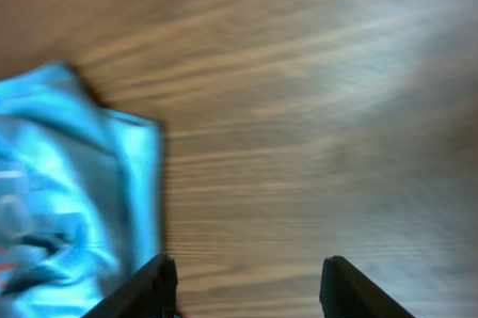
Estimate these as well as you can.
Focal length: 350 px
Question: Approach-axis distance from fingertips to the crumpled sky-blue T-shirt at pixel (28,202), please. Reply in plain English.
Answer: Looking down the gripper's axis, the fingertips are behind the crumpled sky-blue T-shirt at pixel (28,202) by 15.0 centimetres.

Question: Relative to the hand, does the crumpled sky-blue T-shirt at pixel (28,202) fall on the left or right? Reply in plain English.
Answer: Horizontally, the crumpled sky-blue T-shirt at pixel (28,202) is offset from the gripper to the left.

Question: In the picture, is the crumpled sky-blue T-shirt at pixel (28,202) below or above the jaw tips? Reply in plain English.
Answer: In the picture, the crumpled sky-blue T-shirt at pixel (28,202) is above the jaw tips.

